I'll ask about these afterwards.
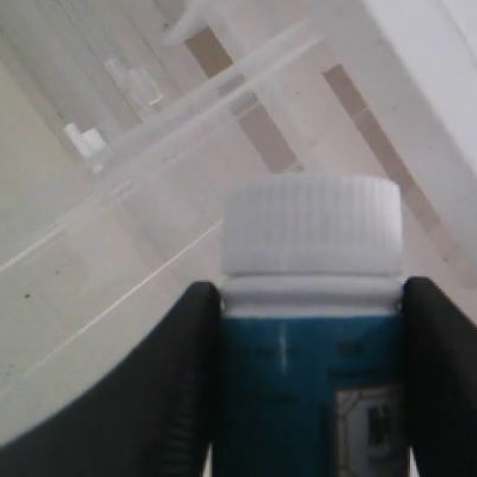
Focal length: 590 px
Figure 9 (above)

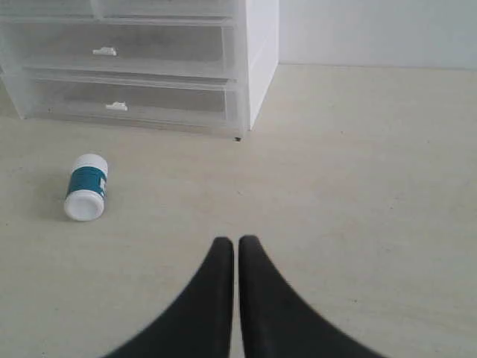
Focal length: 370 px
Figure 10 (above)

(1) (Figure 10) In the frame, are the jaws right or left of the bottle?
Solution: right
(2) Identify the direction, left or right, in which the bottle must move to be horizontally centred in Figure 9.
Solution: left
